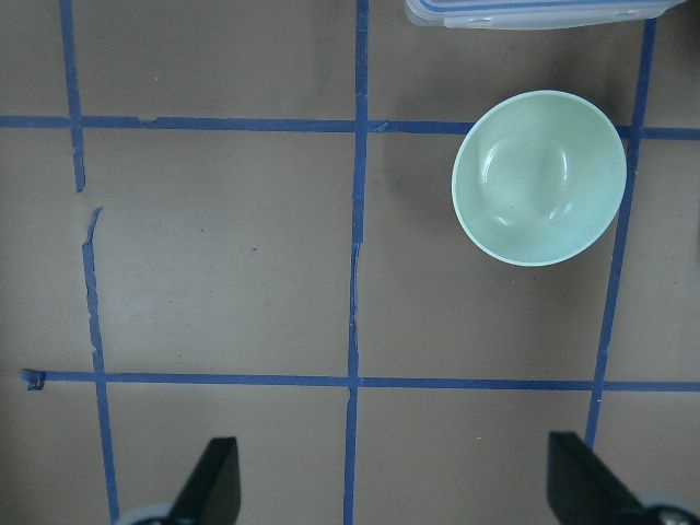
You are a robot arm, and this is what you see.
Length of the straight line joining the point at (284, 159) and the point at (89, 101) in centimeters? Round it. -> Approximately 17 cm.
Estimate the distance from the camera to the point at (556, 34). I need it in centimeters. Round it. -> Approximately 42 cm.
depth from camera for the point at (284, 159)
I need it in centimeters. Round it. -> Approximately 44 cm.
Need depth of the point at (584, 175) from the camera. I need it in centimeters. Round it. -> Approximately 42 cm.
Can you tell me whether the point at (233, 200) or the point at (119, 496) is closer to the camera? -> The point at (233, 200).
